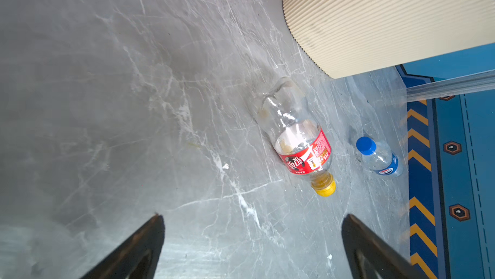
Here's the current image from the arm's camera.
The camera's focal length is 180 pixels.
Input: By the rule that equal-sized things look smaller with distance, which of two equal-sized objects at these positions would seem smallest, the yellow cap at (326, 191) or the blue-labelled bottle at (380, 161)?
Output: the blue-labelled bottle
Input: Would a sideways shift to the camera's right take the gripper toward or away from the yellow cap at (326, 191)?
Output: toward
Input: Should a hand pushing the yellow cap at (326, 191) toward the gripper rest on its right side, camera's view?
Output: yes
Input: Which side of the gripper, left or right, faces toward the blue-labelled bottle at (380, 161) in the camera image?
Output: right
Input: Would a depth camera at this viewpoint give the blue-labelled bottle at (380, 161) a greater depth reading than the yellow cap at (326, 191)?
Output: yes
